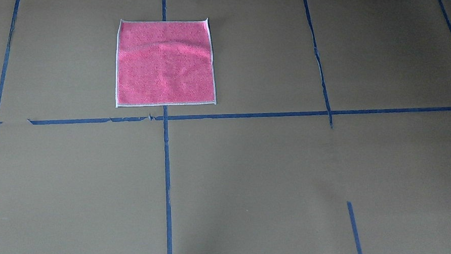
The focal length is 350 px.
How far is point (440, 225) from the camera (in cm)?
75.9
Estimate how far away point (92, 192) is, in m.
0.76
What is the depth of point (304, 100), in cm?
87.1
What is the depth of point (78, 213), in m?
0.74
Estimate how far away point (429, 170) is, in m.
0.81
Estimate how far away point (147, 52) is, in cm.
89.7
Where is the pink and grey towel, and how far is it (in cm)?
(158, 63), 88.8 cm
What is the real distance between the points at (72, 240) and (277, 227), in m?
0.43
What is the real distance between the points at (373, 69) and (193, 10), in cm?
50.2
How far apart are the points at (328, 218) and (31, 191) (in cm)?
64.3
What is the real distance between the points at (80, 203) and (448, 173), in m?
0.84
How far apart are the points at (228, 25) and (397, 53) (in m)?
0.46
